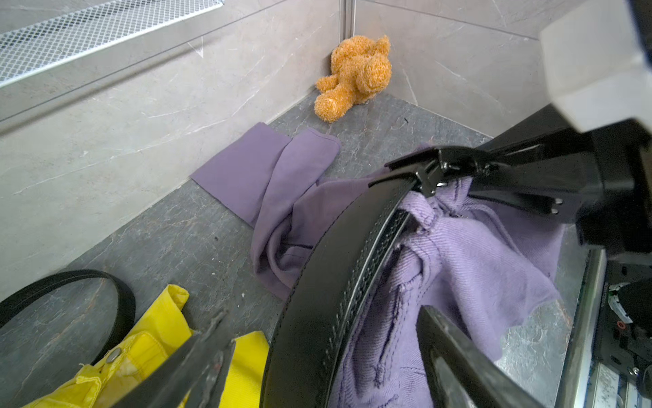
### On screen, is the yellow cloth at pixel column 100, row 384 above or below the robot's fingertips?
below

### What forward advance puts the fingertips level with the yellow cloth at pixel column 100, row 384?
0.074 m

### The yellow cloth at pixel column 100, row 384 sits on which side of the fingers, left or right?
left

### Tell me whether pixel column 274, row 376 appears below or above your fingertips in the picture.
below

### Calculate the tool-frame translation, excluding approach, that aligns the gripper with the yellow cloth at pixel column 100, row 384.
left by 0.249 m / down by 0.201 m

